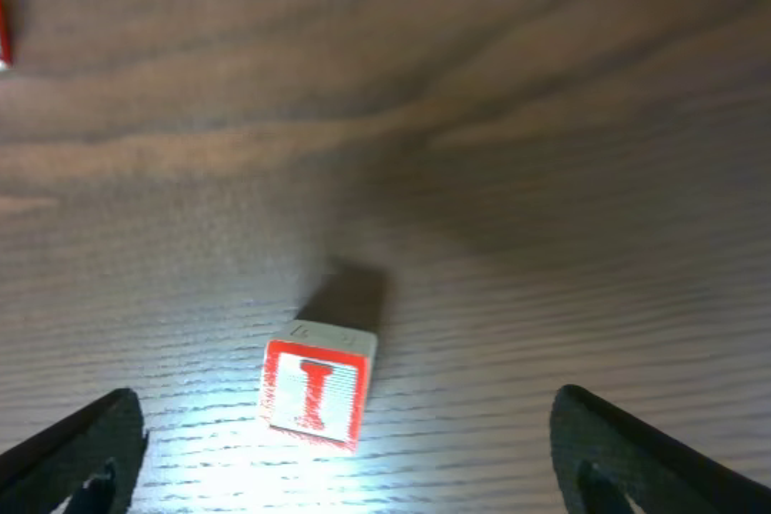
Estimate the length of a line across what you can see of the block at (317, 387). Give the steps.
Actual span ≈ 3.0 cm
Endpoints: (263, 376), (365, 397)
Span in pixels = √((365 − 263)² + (397 − 376)²) = 104 px
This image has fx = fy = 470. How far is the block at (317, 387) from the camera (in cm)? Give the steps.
Depth = focal length × actual span / span in pixels = 470 × 3.0 / 104 = 13.6 cm
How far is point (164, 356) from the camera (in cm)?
17.0
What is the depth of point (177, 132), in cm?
16.6
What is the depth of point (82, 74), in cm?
17.0
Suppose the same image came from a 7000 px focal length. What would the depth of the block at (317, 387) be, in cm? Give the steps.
Depth = focal length × actual span / span in pixels = 7000 × 3.0 / 104 = 201.9 cm
